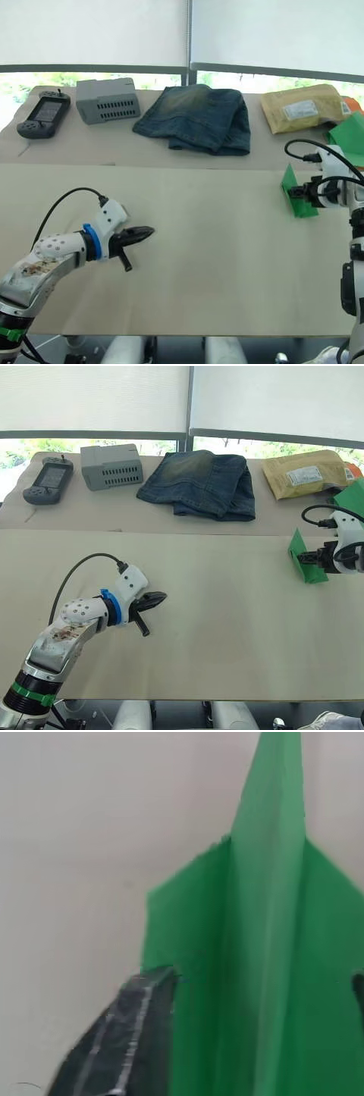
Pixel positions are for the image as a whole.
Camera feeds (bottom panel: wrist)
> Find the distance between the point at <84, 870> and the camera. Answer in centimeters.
The point at <84, 870> sits about 15.4 cm away.
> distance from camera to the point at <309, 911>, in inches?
Roughly 5.0 in from the viewpoint.
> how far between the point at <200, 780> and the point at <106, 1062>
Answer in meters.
Roughly 0.116 m in a straight line.
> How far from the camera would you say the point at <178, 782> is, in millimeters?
Estimated at 154 mm.
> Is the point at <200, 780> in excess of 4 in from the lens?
yes
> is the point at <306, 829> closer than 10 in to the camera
yes
